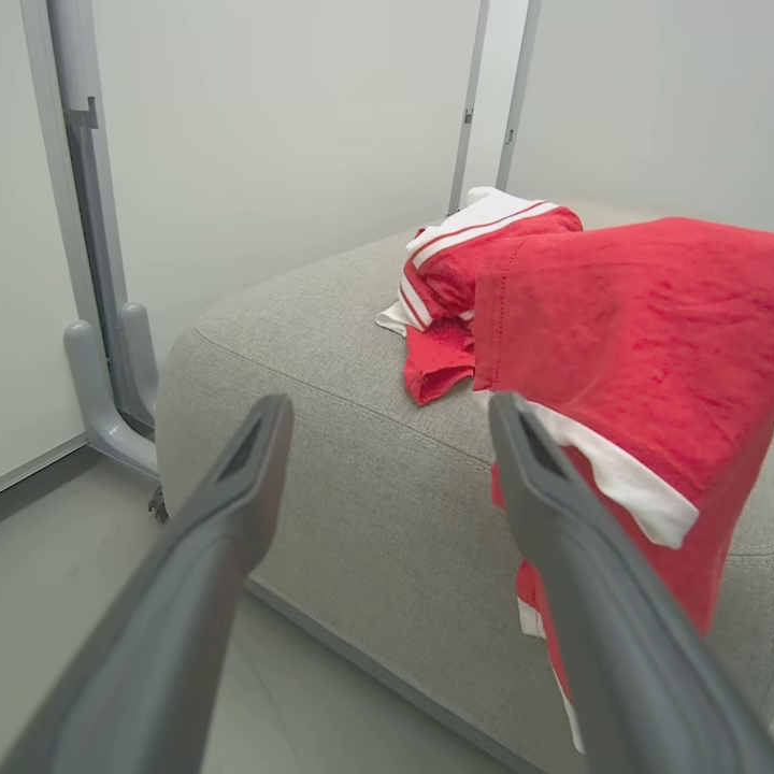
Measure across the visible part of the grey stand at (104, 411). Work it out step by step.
Physical size ≈ 20.0 cm
Opposite edges: (64, 332), (133, 468)
Size in the image = √((133 - 64)² + (468 - 332)²) = 153 px
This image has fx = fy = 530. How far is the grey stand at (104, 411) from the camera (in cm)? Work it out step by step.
Depth = focal length · physical size / size in the image = 530 · 20.0 / 153 = 69.3 cm
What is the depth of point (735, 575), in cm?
29.5
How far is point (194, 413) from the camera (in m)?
0.467
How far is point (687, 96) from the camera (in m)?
1.147
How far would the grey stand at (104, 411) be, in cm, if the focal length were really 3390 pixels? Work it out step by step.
Depth = focal length · physical size / size in the image = 3390 · 20.0 / 153 = 443.1 cm
